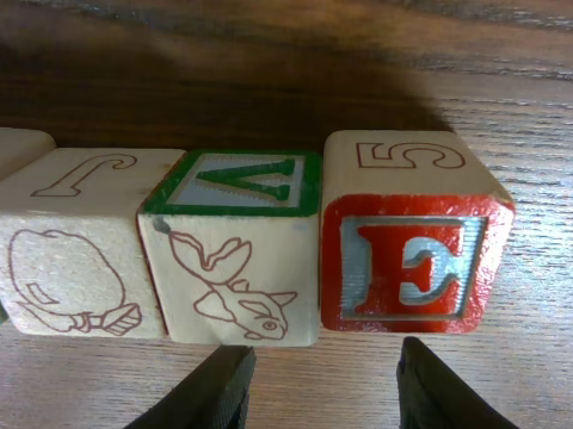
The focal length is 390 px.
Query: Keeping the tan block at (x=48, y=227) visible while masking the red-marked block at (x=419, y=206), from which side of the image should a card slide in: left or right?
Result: right
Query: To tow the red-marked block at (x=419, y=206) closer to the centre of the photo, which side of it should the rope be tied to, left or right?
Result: left
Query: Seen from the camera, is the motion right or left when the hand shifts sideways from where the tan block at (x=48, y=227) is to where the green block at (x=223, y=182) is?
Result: right
